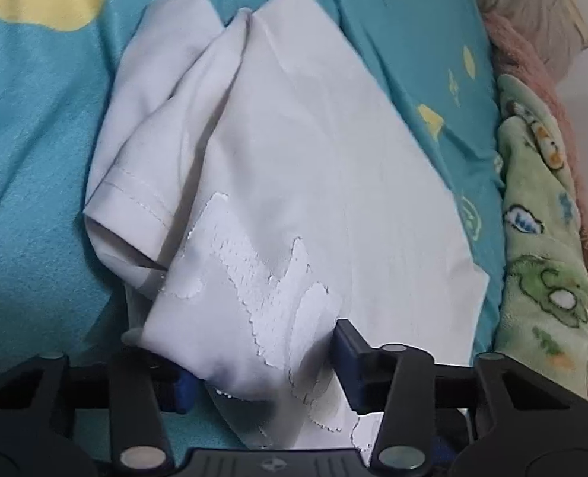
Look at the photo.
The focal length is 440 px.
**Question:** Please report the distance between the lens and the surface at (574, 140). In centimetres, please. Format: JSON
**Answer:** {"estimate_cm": 83.6}

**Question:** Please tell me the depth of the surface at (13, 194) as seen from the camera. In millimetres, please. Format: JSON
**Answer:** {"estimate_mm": 133}

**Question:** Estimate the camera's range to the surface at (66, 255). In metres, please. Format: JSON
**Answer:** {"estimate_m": 0.145}

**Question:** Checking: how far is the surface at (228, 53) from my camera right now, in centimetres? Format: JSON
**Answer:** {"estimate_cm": 18.0}

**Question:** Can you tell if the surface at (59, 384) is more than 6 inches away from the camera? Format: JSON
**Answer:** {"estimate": false}

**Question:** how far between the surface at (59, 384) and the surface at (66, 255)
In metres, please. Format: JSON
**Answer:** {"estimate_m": 0.078}

